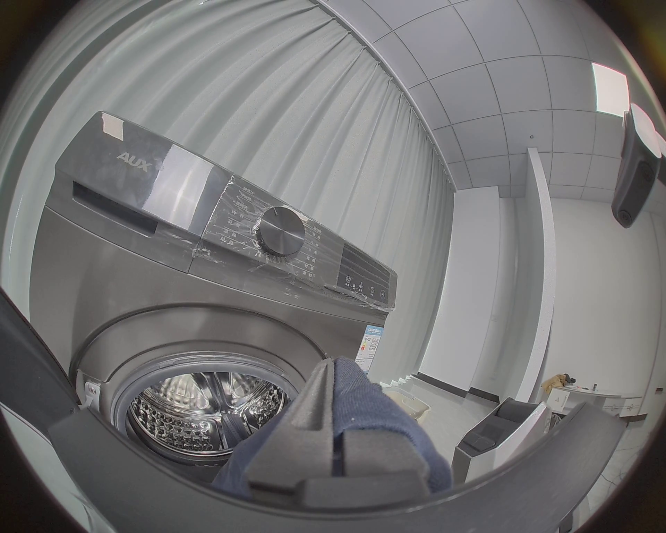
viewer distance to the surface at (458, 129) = 148.4cm
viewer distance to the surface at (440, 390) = 169.4cm
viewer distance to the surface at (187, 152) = 14.0cm
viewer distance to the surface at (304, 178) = 81.9cm
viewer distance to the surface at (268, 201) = 20.6cm
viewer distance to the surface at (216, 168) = 16.4cm
